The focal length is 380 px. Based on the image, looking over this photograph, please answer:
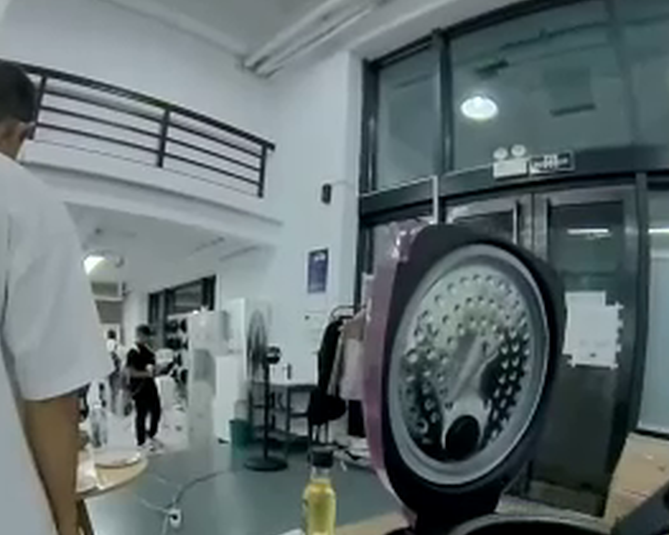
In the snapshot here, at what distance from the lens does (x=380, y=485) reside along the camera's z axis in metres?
2.755

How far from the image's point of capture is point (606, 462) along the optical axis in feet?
7.182

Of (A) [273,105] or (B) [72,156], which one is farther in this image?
(A) [273,105]

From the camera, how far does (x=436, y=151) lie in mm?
3860

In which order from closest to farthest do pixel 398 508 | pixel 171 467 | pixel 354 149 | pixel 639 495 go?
1. pixel 639 495
2. pixel 398 508
3. pixel 171 467
4. pixel 354 149

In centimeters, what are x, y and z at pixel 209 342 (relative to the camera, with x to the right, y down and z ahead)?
(-158.4, 88.9, 470.9)

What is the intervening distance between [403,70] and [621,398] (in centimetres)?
400.1

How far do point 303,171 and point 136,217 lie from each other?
74.99 inches

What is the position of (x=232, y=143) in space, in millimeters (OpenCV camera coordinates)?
(-1195, -1523, 4794)

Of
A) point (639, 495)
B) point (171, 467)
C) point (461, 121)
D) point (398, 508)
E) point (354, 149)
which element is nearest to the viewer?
point (639, 495)

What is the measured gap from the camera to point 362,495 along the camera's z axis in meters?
2.533

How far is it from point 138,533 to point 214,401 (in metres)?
2.680

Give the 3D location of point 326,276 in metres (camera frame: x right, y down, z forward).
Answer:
(-0.079, 0.088, 4.079)

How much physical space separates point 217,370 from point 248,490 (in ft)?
6.726

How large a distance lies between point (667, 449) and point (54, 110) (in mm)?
5449

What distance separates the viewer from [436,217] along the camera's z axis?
3623 millimetres

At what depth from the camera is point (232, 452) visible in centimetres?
364.0

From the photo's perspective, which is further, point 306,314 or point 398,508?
point 306,314

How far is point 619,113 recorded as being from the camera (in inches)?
109.59

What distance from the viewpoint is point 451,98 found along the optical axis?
3.965m

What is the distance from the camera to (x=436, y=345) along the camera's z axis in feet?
1.057

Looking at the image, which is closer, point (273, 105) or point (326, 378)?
point (326, 378)

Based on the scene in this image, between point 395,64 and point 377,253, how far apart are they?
7.487 ft
